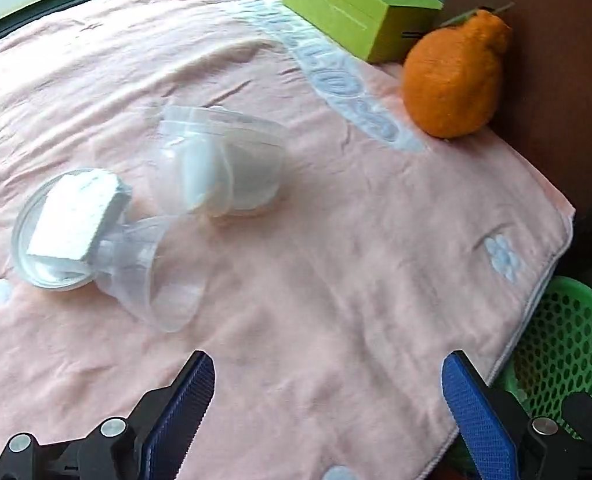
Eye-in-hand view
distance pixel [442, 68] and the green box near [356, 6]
approx 6.2 in
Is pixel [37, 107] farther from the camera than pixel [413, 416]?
Yes.
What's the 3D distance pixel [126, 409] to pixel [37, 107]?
That's roughly 11.9 in.
